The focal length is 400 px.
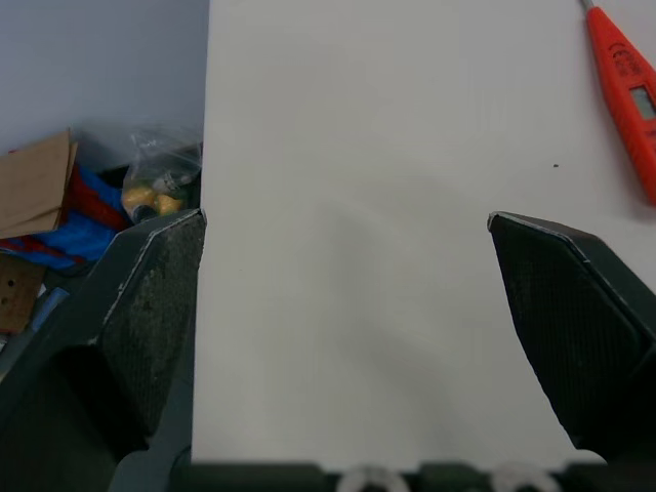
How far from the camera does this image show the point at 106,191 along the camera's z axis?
2.863ft

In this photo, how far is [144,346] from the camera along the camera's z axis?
64 mm

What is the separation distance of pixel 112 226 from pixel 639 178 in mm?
937

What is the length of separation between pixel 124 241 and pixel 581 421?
0.271 feet

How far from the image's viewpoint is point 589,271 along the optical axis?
2.58 inches

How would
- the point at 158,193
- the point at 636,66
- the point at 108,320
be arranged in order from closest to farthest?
the point at 108,320 < the point at 636,66 < the point at 158,193

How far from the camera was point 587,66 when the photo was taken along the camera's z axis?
180 mm

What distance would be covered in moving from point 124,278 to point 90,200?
928 millimetres

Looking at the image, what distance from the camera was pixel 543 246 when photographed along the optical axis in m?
0.08

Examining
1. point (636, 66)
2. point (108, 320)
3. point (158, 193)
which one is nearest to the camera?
point (108, 320)

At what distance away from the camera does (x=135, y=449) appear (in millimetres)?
68

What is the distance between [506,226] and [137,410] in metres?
0.08

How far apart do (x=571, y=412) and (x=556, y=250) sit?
2.8 cm

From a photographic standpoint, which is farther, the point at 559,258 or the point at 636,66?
the point at 636,66

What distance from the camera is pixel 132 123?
2.615ft

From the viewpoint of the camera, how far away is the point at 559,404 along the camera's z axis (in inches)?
2.76

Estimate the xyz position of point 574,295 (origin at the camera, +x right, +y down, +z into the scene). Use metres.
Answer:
(0.042, 0.009, 0.068)

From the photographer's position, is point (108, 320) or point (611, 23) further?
point (611, 23)

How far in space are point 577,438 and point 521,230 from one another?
0.04 metres

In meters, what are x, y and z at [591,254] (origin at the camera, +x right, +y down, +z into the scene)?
(0.045, 0.002, 0.068)

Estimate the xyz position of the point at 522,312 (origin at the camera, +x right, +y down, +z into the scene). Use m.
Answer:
(0.040, 0.014, 0.083)

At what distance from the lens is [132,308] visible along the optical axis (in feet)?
0.20
